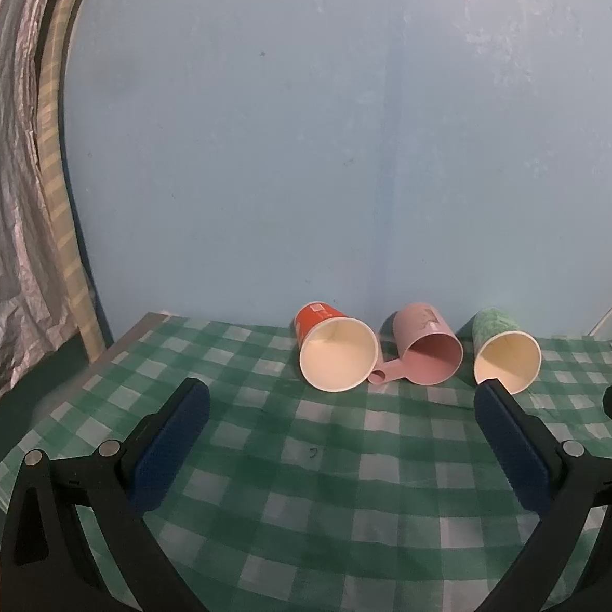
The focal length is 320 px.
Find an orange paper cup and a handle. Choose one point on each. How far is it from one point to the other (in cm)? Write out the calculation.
Orange paper cup: at (337, 348), depth ≈ 36.9 cm
Handle: at (387, 371), depth ≈ 35.4 cm
Difference in the image plane ≈ 6.2 cm
Depth difference = 36.9 − 35.4 = 1.5 cm
Total distance = √(difference in the image plane² + depth difference²) = √(6.2² + 1.5²) = 6.4 cm
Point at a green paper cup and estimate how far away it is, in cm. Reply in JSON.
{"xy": [508, 355], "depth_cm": 37.6}
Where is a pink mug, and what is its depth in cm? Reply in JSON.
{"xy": [430, 350], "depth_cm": 39.3}
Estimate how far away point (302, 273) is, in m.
0.44
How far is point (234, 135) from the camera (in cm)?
36.8
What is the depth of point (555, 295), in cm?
43.4
